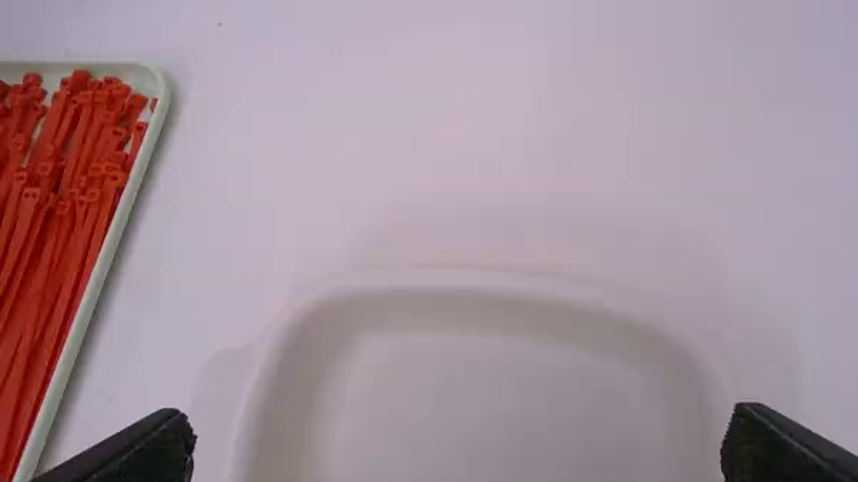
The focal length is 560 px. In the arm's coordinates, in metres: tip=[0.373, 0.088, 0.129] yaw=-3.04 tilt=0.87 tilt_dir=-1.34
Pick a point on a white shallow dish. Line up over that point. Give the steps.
White shallow dish: at (572, 458)
Where the gripper would land: (520, 460)
Gap right in the picture ≈ 0.022 m
Gap up in the picture ≈ 0.001 m
Picture right, in the arm's axes = (cos(yaw), sin(yaw)) = (cos(-3.04), sin(-3.04)) = (-0.995, -0.101)
Picture up, in the arm's axes = (-sin(yaw), cos(yaw)) = (0.101, -0.995)
Move = gap right · picture right + gap up · picture up = 0.022 · (-0.995, -0.101) + 0.001 · (0.101, -0.995) = (-0.022, -0.003) m
Target = tip + move = (0.373, 0.088) + (-0.022, -0.003) = (0.351, 0.085) m
Length of the move = √((-0.022)² + (-0.003)²) = 0.022 m
Lined up already (within 0.02 m)? 0.022 ≥ 0.02, so no
